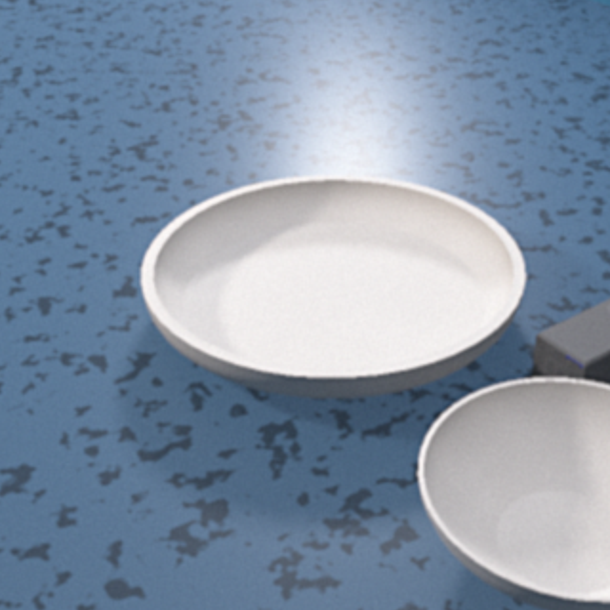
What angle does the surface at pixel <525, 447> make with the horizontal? 40 deg
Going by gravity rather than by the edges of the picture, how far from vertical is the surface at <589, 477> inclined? 57 deg
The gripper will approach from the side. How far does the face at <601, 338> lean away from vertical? 90 deg
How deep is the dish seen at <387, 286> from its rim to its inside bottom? 1.5 cm
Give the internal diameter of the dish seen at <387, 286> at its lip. 12.7 cm
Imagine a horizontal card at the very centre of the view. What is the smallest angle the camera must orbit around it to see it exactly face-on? 56 deg
